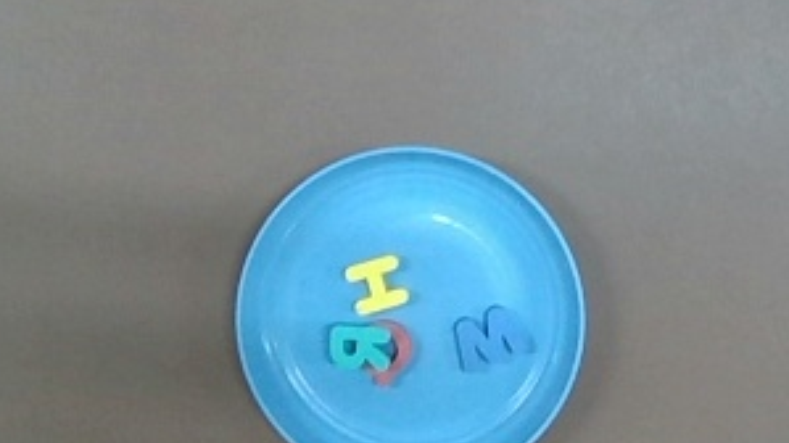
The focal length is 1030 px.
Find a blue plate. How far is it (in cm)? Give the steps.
Location: (410, 291)
Edges: (236, 320), (584, 320)
Apparent size = 584 − 236 = 348 px
Actual size ≈ 19.8 cm
Distance from the camera = focal length × actual size ÷ apparent size = 1030 × 19.8 ÷ 348 = 58.6 cm
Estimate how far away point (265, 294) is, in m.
0.585
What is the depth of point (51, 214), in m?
0.600
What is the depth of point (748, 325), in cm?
59.8
